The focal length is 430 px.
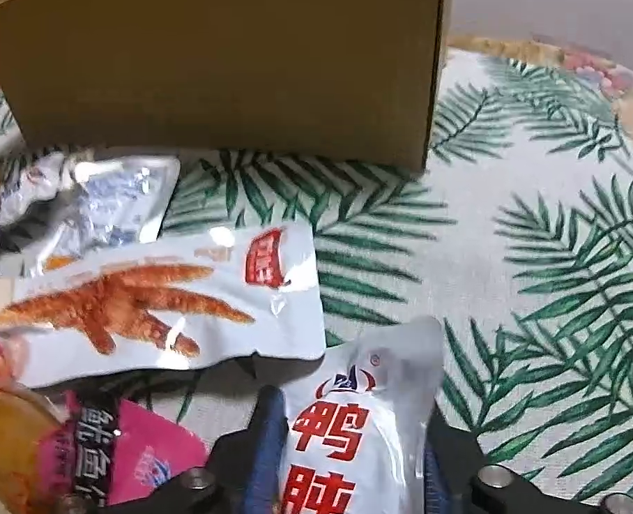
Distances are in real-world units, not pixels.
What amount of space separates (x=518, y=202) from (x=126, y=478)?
0.669ft

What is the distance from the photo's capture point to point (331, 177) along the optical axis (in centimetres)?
21.5

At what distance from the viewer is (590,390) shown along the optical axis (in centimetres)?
12.7

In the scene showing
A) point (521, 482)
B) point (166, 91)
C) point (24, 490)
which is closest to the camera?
point (521, 482)

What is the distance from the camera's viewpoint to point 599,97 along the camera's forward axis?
0.281m

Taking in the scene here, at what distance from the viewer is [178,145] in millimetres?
247

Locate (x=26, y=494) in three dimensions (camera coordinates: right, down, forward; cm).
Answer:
(-8.7, 6.7, 9.0)

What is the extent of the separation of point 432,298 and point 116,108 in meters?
0.215

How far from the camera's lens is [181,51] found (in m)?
0.194

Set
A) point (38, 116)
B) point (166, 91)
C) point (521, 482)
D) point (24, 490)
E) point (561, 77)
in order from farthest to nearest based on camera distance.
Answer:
point (561, 77) → point (38, 116) → point (166, 91) → point (24, 490) → point (521, 482)

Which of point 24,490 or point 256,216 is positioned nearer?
point 24,490

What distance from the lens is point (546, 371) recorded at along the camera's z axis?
0.442ft

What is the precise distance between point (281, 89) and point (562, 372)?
0.176 metres

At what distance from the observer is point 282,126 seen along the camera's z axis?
8.55 inches

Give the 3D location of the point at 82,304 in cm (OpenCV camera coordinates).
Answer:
(-9.3, 1.7, 15.1)

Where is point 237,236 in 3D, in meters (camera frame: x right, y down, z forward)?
(-0.034, -0.009, 0.181)

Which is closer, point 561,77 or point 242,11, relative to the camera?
point 242,11

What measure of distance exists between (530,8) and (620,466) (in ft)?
6.560

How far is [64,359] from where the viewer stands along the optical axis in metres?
0.137

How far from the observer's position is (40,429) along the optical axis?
0.103m

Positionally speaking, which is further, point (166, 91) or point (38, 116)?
point (38, 116)

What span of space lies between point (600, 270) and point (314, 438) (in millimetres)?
145

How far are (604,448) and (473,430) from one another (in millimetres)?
50
